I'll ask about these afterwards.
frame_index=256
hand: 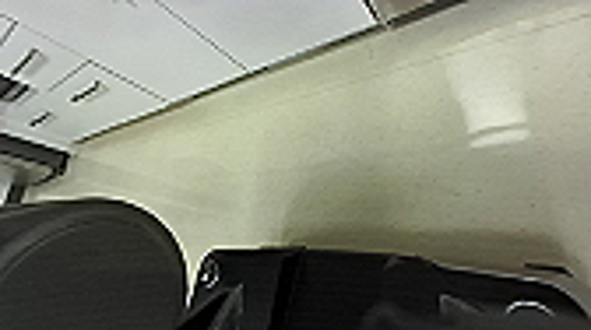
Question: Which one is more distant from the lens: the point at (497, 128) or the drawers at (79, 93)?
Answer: drawers at (79, 93)

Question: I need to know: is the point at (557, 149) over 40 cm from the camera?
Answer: Yes.

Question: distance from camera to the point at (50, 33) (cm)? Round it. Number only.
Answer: 105

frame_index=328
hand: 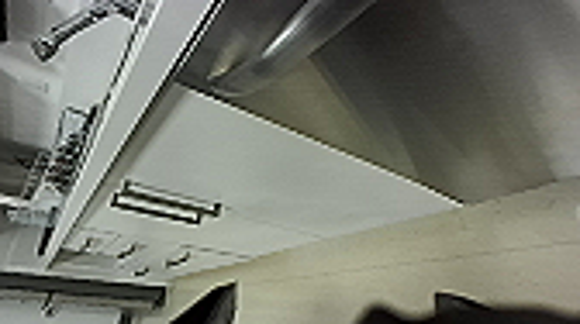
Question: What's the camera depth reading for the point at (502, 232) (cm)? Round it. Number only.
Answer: 79

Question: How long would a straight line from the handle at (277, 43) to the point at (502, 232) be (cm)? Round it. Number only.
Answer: 81

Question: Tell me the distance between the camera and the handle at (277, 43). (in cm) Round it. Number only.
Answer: 26

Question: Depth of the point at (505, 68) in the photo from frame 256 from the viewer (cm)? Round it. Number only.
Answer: 74

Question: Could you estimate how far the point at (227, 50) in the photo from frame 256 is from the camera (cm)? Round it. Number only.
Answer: 103

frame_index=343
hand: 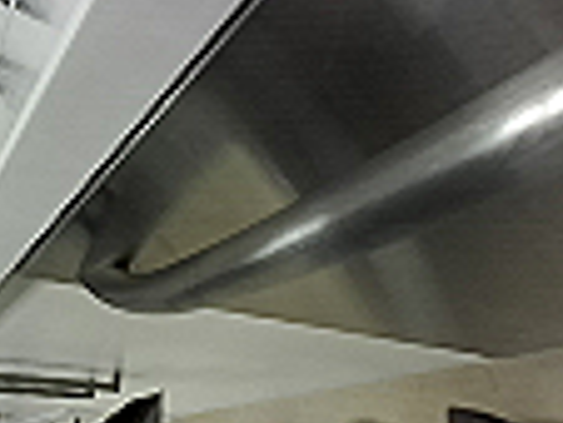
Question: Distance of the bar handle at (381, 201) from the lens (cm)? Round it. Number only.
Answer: 15

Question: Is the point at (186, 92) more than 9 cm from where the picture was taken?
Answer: Yes.

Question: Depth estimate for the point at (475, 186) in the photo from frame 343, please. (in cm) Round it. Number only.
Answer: 13

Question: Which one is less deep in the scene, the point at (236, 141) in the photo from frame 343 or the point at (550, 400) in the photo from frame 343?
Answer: point at (236, 141) in the photo from frame 343

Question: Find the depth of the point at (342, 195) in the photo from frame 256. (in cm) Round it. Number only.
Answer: 87

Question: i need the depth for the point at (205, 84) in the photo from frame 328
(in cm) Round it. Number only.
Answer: 38

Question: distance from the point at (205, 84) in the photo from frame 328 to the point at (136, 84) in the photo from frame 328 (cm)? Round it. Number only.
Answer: 8

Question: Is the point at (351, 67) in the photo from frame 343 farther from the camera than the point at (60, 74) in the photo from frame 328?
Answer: No.

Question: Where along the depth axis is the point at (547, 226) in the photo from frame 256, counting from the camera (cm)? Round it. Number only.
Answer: 61

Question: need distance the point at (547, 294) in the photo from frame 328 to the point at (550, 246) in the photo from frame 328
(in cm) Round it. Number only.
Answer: 11

